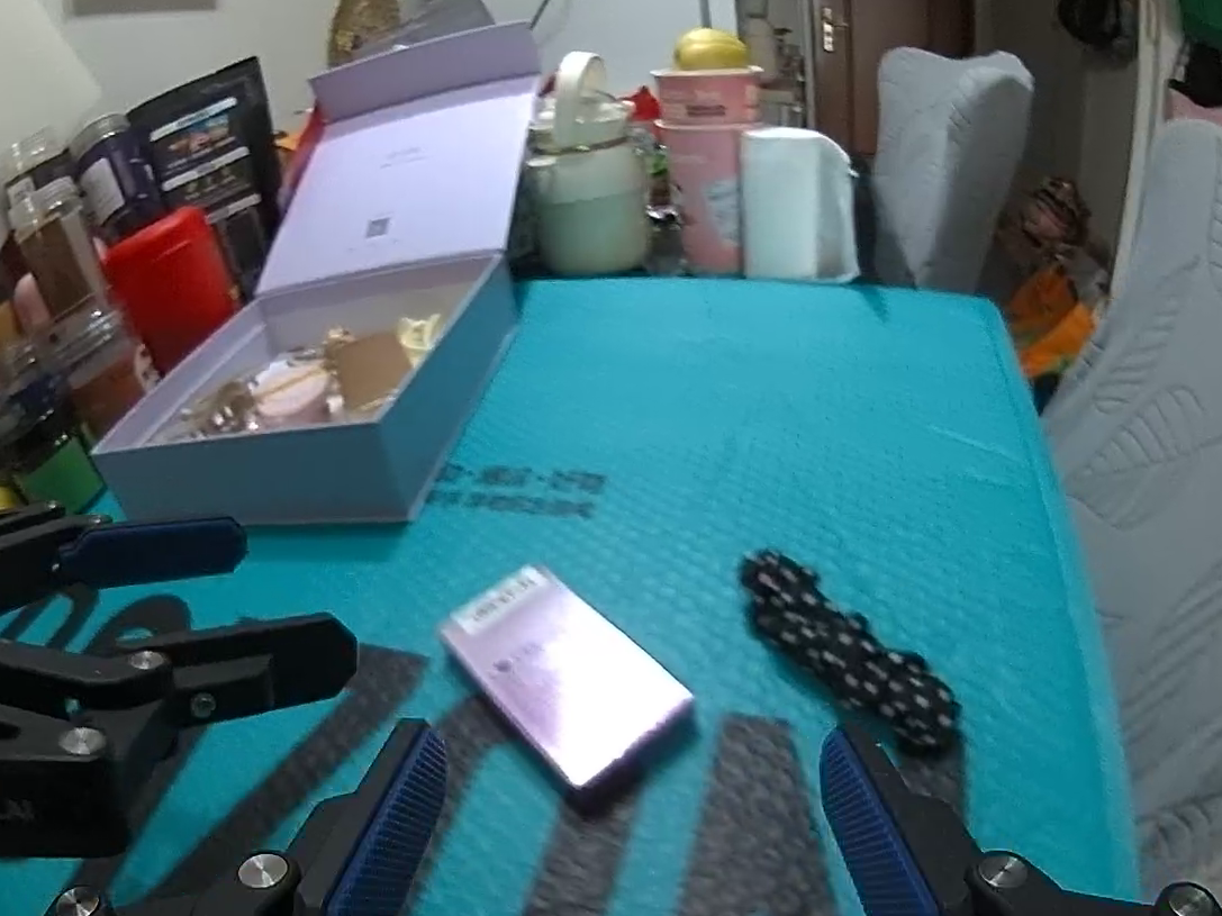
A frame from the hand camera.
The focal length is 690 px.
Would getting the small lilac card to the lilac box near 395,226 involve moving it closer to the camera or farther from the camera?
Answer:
farther
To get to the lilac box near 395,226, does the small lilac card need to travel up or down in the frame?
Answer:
up
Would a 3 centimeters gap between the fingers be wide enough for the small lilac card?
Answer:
no
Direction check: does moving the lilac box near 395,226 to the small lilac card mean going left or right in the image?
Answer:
right
